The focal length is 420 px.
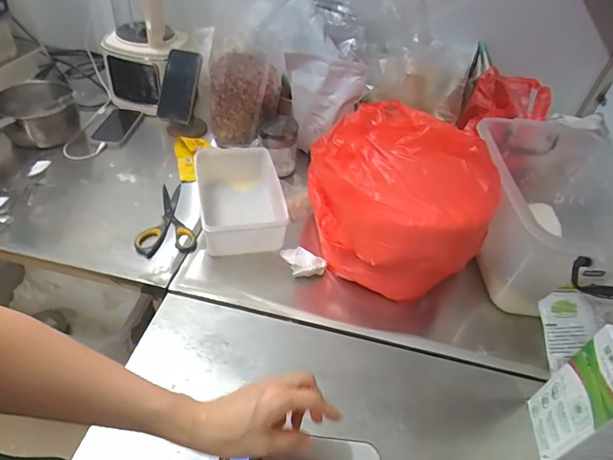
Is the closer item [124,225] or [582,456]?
[582,456]

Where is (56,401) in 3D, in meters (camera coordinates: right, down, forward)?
(-0.213, 0.146, 0.355)

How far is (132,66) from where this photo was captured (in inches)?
38.25

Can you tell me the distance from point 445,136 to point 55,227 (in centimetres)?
68.0

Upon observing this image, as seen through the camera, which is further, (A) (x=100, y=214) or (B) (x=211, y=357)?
(A) (x=100, y=214)

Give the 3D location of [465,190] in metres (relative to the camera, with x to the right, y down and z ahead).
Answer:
(0.236, -0.059, 0.619)

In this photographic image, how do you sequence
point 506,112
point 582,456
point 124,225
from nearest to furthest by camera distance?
point 582,456
point 124,225
point 506,112

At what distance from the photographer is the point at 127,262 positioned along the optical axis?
678 millimetres

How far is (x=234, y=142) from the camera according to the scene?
0.942 metres

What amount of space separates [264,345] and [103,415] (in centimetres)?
27.1

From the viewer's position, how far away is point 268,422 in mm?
393

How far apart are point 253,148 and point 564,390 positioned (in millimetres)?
638

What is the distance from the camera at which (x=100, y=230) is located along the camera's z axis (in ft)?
2.406

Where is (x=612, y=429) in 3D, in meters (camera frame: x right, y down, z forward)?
(0.321, 0.210, 0.438)

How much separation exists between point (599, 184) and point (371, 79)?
20.09 inches

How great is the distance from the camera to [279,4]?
0.934 metres

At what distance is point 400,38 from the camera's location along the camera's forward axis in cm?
104.2

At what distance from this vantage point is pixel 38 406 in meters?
0.351

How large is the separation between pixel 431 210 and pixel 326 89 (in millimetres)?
396

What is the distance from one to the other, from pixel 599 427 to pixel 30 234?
85.5 cm

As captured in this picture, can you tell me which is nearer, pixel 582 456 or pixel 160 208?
pixel 582 456

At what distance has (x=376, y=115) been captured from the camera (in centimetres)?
66.5

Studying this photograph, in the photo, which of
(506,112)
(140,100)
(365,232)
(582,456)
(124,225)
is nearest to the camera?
(582,456)
